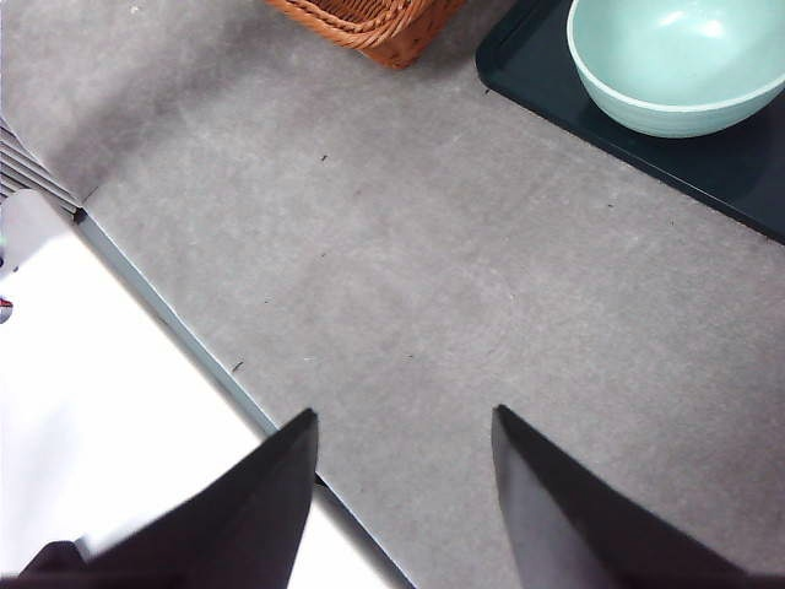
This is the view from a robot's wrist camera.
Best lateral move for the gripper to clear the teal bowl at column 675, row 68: left.
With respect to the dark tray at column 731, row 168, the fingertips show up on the left side of the frame.
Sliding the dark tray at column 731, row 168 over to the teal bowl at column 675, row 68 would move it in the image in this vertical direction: up.
